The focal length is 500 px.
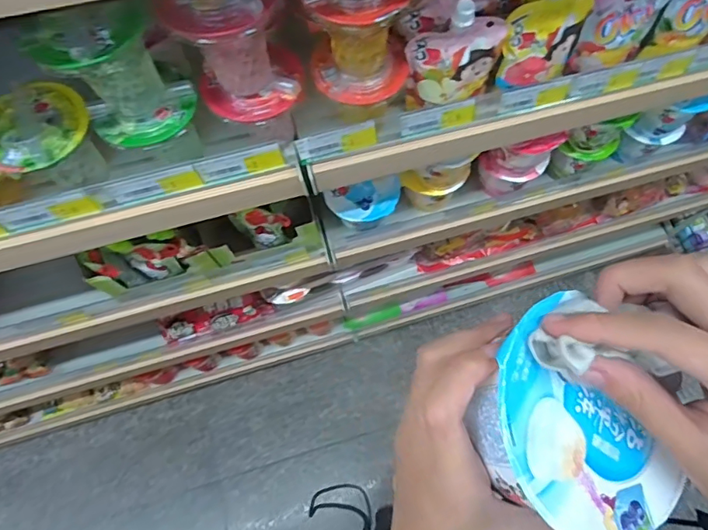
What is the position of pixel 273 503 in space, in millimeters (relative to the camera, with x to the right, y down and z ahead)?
(-186, 572, 1288)

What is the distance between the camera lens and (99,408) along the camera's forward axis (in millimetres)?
1256

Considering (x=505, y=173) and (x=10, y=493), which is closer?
(x=505, y=173)

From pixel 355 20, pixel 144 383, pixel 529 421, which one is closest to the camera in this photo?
pixel 529 421

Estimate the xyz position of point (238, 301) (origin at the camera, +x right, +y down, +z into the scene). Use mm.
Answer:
(-205, 63, 951)

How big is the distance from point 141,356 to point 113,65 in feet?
2.583

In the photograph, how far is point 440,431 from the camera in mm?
212

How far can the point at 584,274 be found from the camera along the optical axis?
1.399 meters

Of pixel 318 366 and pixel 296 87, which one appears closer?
pixel 296 87

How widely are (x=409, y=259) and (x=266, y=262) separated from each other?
33.3cm

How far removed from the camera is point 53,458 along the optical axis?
1344 mm

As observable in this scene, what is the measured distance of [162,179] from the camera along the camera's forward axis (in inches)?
19.31

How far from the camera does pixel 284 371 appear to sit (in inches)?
55.43

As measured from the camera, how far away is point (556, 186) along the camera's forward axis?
76.9cm

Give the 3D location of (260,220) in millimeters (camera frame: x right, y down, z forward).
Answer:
(-114, -58, 650)

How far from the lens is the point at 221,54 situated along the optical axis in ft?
1.304

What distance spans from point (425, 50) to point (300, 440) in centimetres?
110.3

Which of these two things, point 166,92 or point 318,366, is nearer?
point 166,92

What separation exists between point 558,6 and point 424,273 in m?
0.647

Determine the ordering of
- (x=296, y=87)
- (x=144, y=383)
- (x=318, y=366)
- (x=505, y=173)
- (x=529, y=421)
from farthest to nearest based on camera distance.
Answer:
(x=318, y=366) → (x=144, y=383) → (x=505, y=173) → (x=296, y=87) → (x=529, y=421)

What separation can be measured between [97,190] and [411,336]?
100.8 centimetres

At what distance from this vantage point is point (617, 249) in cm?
132.3

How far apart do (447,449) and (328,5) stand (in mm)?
310
